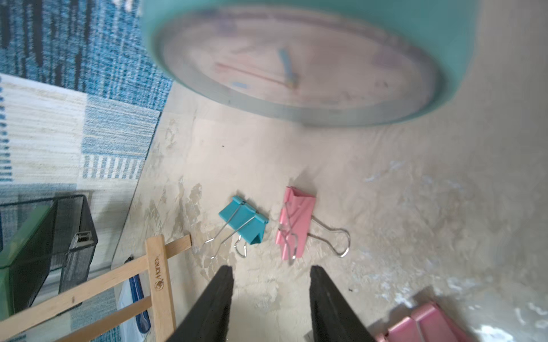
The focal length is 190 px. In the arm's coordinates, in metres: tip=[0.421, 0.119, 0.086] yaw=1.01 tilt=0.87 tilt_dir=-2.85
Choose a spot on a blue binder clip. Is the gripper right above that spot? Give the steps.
Blue binder clip: at (238, 214)
Where the gripper would land: (334, 244)
Gap right in the picture ≈ -0.097 m
Gap up in the picture ≈ 0.013 m
Picture right, in the arm's axes = (cos(yaw), sin(yaw)) = (cos(1.01), sin(1.01)) = (0.532, 0.847)
Picture up, in the arm's axes = (-sin(yaw), cos(yaw)) = (-0.847, 0.532)
Move = gap right × picture right + gap up × picture up = -0.097 × (0.532, 0.847) + 0.013 × (-0.847, 0.532) = (-0.063, -0.075) m
New position = tip + move = (0.421, 0.119) + (-0.063, -0.075) = (0.358, 0.044) m
Distance to move = √((-0.063)² + (-0.075)²) = 0.098 m
Lined up (within 0.02 m)? 0.098 ≥ 0.02, so no
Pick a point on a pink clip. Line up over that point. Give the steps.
Pink clip: at (299, 202)
Where the gripper would land: (334, 244)
Gap right in the picture ≈ -0.019 m
Gap up in the picture ≈ 0.030 m
Picture right, in the arm's axes = (cos(yaw), sin(yaw)) = (cos(1.01), sin(1.01)) = (0.532, 0.847)
Picture up, in the arm's axes = (-sin(yaw), cos(yaw)) = (-0.847, 0.532)
Move = gap right × picture right + gap up × picture up = -0.019 × (0.532, 0.847) + 0.030 × (-0.847, 0.532) = (-0.036, 0.000) m
New position = tip + move = (0.421, 0.119) + (-0.036, 0.000) = (0.385, 0.119) m
Distance to move = √((-0.036)² + 0.000²) = 0.036 m
Lined up before moving (within 0.02 m)? 0.036 ≥ 0.02, so no
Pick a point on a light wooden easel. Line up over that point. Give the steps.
Light wooden easel: at (153, 262)
Where the gripper would land: (334, 244)
Gap right in the picture ≈ -0.213 m
Gap up in the picture ≈ -0.052 m
Picture right, in the arm's axes = (cos(yaw), sin(yaw)) = (cos(1.01), sin(1.01)) = (0.532, 0.847)
Picture up, in the arm's axes = (-sin(yaw), cos(yaw)) = (-0.847, 0.532)
Move = gap right × picture right + gap up × picture up = -0.213 × (0.532, 0.847) + (-0.052) × (-0.847, 0.532) = (-0.069, -0.208) m
New position = tip + move = (0.421, 0.119) + (-0.069, -0.208) = (0.352, -0.089) m
Distance to move = √((-0.069)² + (-0.208)²) = 0.219 m
Lined up before moving (within 0.02 m)? 0.219 ≥ 0.02, so no
